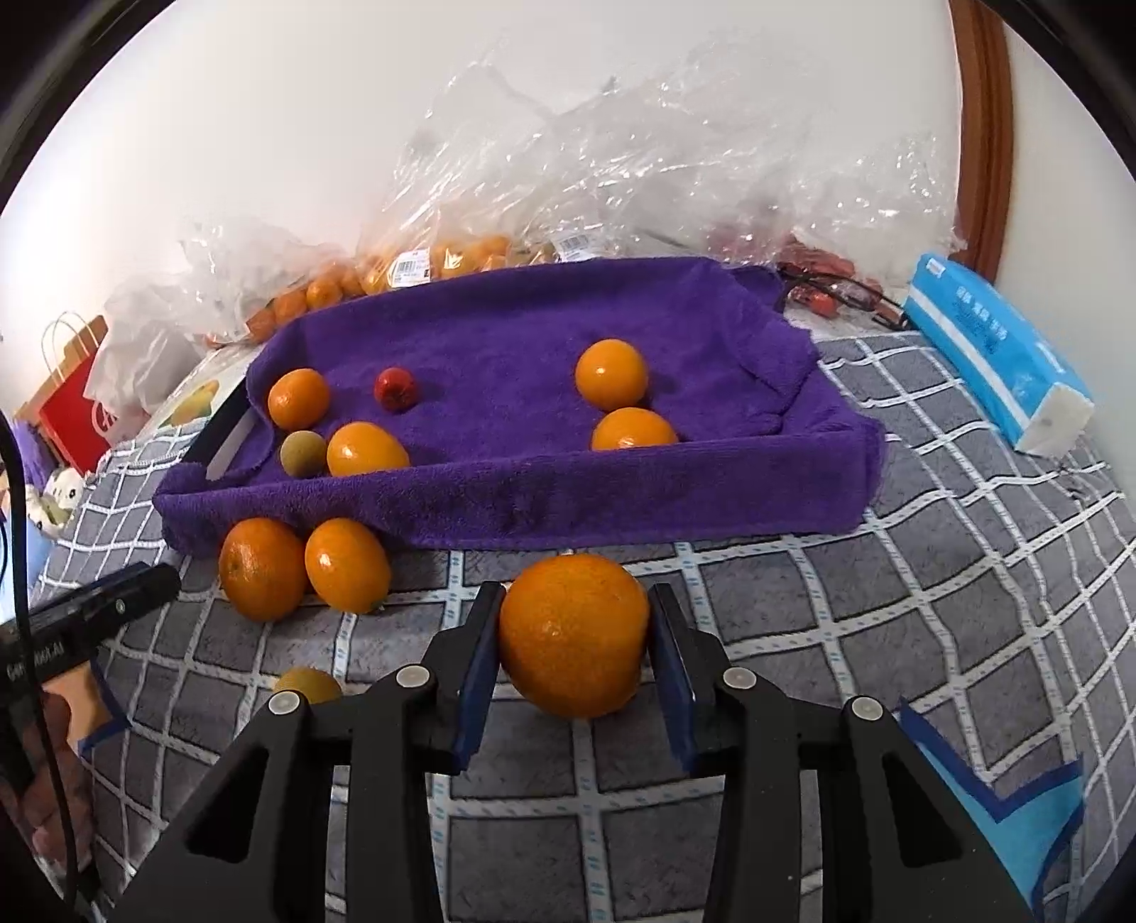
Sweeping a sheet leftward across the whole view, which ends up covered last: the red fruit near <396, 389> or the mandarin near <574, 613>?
The red fruit.
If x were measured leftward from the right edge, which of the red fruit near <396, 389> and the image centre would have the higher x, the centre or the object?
The object.
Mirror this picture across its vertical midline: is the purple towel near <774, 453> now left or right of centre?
Left.
